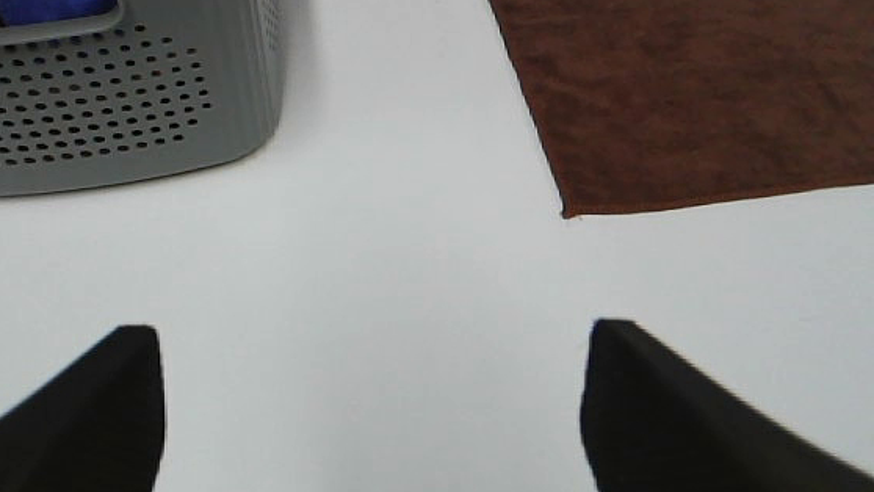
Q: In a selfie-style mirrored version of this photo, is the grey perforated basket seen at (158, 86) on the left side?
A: no
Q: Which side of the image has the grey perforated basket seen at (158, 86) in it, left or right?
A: left
